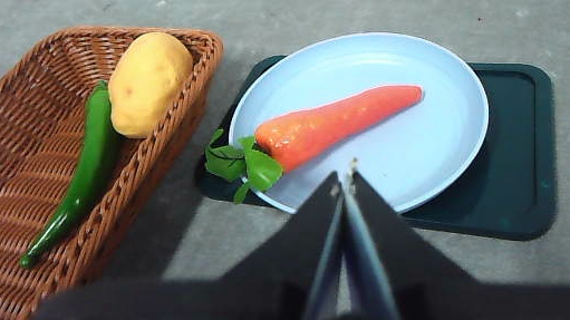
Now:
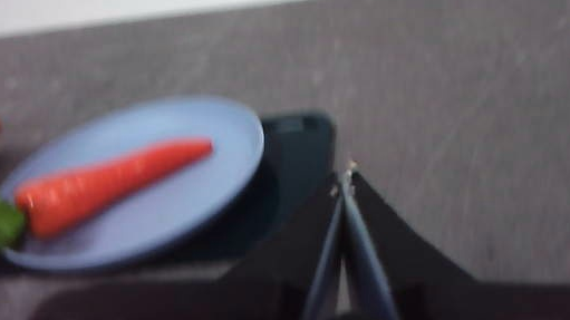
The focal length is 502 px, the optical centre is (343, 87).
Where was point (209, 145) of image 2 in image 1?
[419, 92]
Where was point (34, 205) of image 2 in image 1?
[276, 146]
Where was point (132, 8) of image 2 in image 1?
out of view
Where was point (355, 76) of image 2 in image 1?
[569, 17]
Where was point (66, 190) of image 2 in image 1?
[301, 129]
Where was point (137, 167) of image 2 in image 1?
[358, 113]
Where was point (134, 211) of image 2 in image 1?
[355, 154]
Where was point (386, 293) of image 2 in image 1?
on the gripper
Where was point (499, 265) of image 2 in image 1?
out of view
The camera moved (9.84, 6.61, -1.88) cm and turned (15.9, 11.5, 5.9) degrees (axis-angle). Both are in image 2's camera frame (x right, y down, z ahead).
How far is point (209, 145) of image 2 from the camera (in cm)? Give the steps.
Match in image 1: (419, 92)
Lens distortion: small
Corrected for the turn = (419, 92) rotated by (-15.9, -11.5, -5.9) degrees = (326, 232)
Disparity in x = 326 − 209 = 117 px
Pixels from centre = 326 − 343 = -17 px
Depth = (focal length × move right − pixels from centre × move ahead) ÷ disparity = (502 × 9.84 − (-17) × (-1.88)) ÷ 117 = (4939.68 − 31.96) ÷ 117 = 4907.72 ÷ 117 = 41.9 cm
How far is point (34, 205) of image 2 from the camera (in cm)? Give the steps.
Match in image 1: (276, 146)
Lens distortion: small
Corrected for the turn = (276, 146) rotated by (-15.9, -11.5, -5.9) degrees = (174, 317)
Disparity in x = 174 − 34 = 140 px
Pixels from centre = 174 − 343 = -169 px
Depth = (focal length × move right − pixels from centre × move ahead) ÷ disparity = (502 × 9.84 − (-169) × (-1.88)) ÷ 140 = (4939.68 − 317.72) ÷ 140 = 4621.96 ÷ 140 = 33.0 cm
